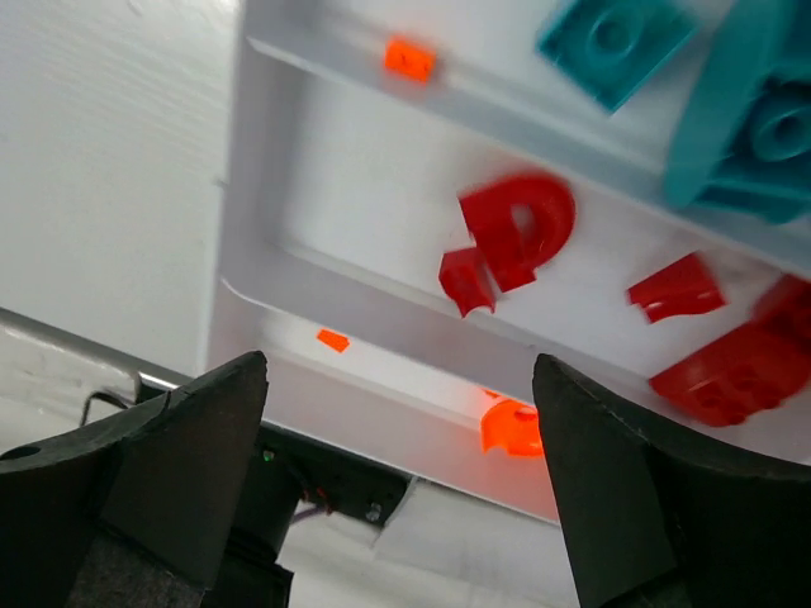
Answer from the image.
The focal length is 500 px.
What's the straight distance from the red lego at (741,374) over to the red plastic brick at (682,288)? Tell me briefly.
Around 5.0 centimeters.

The red plastic brick at (682,288) — how wide is it in reality? Tell me briefly.
Somewhere near 2.0 centimeters.

length the red plastic brick at (682,288) please
Tell me briefly.
My estimate is 3.0 centimeters.

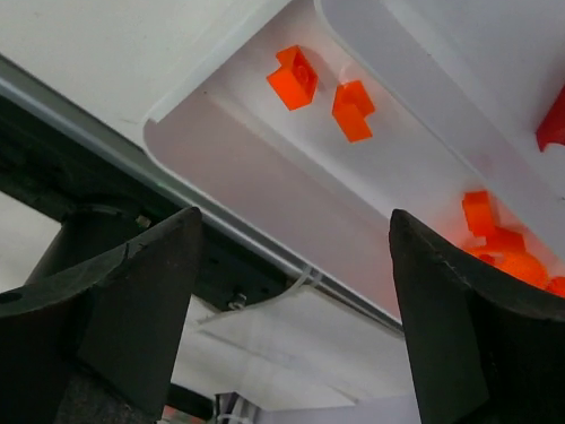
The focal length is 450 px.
The orange lego at (294,81) — how wide is it in reality? Tell me briefly.
Somewhere near 1.6 centimeters.

